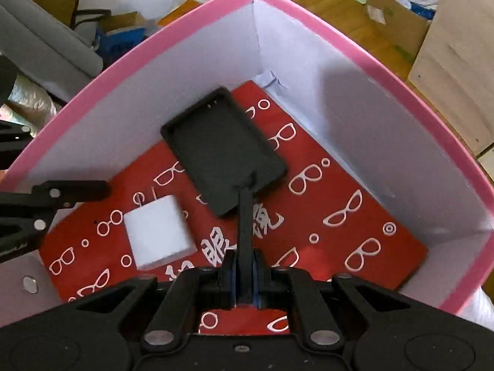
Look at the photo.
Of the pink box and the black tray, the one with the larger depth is the black tray.
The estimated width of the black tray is 61 mm.
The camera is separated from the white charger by 190 mm.
